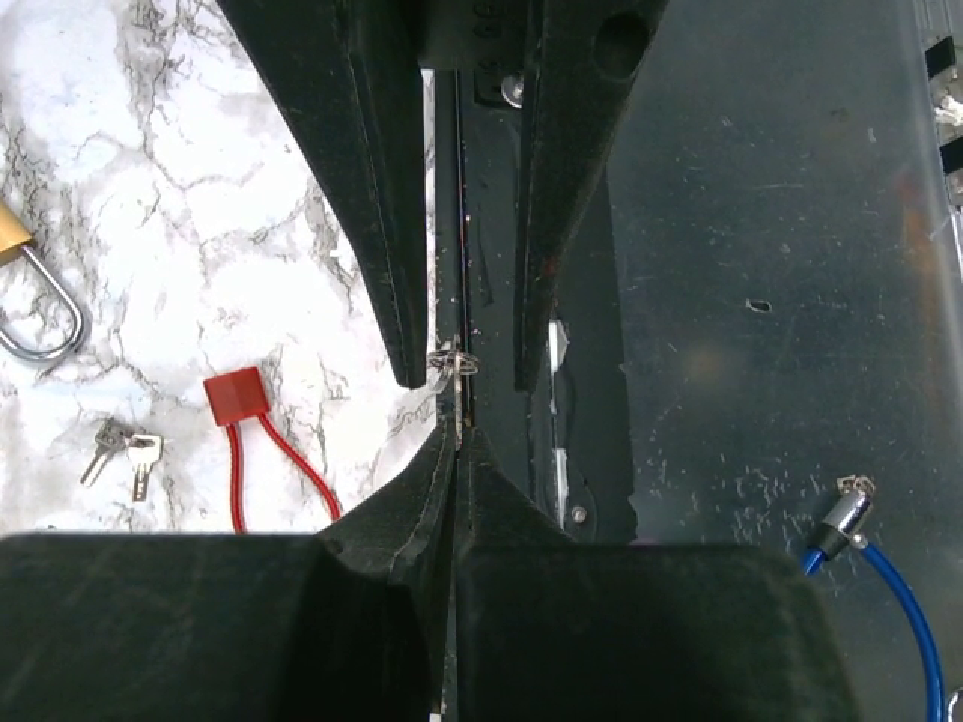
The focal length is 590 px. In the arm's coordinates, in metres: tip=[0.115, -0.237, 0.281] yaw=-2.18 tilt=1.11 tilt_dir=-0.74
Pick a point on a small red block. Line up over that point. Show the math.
Small red block: pixel (235, 394)
Where the gripper would land: (380, 479)
Offset right in the picture ≈ -0.094 m
Offset up in the picture ≈ 0.050 m
Picture right, in the arm's axes = (cos(yaw), sin(yaw)) = (cos(-2.18), sin(-2.18)) = (-0.572, -0.820)
Picture up, in the arm's axes = (-sin(yaw), cos(yaw)) = (0.820, -0.572)
Move = offset right × picture right + offset up × picture up = -0.094 × (-0.572, -0.820) + 0.050 × (0.820, -0.572) = (0.095, 0.048) m
Target = tip + move = (0.115, -0.237) + (0.095, 0.048) = (0.210, -0.189) m
Length of the move = √(0.095² + 0.048²) = 0.106 m
Lined up before the move (within 0.02 m)? 0.106 ≥ 0.02, so no
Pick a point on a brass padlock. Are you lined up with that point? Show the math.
Brass padlock: pixel (15, 236)
Where the gripper would land: (380, 479)
Offset right in the picture ≈ -0.226 m
Offset up in the picture ≈ 0.141 m
Picture right, in the arm's axes = (cos(yaw), sin(yaw)) = (cos(-2.18), sin(-2.18)) = (-0.572, -0.820)
Picture up, in the arm's axes = (-sin(yaw), cos(yaw)) = (0.820, -0.572)
Move = offset right × picture right + offset up × picture up = -0.226 × (-0.572, -0.820) + 0.141 × (0.820, -0.572) = (0.245, 0.105) m
Target = tip + move = (0.115, -0.237) + (0.245, 0.105) = (0.360, -0.132) m
Length of the move = √(0.245² + 0.105²) = 0.267 m
Lined up (within 0.02 m)? 0.267 ≥ 0.02, so no
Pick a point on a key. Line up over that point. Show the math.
Key: pixel (145, 450)
Where the gripper would land: (380, 479)
Offset right in the picture ≈ -0.147 m
Offset up in the picture ≈ 0.016 m
Picture right, in the arm's axes = (cos(yaw), sin(yaw)) = (cos(-2.18), sin(-2.18)) = (-0.572, -0.820)
Picture up, in the arm's axes = (-sin(yaw), cos(yaw)) = (0.820, -0.572)
Move = offset right × picture right + offset up × picture up = -0.147 × (-0.572, -0.820) + 0.016 × (0.820, -0.572) = (0.097, 0.111) m
Target = tip + move = (0.115, -0.237) + (0.097, 0.111) = (0.212, -0.126) m
Length of the move = √(0.097² + 0.111²) = 0.147 m
Lined up before the move (within 0.02 m)? 0.147 ≥ 0.02, so no
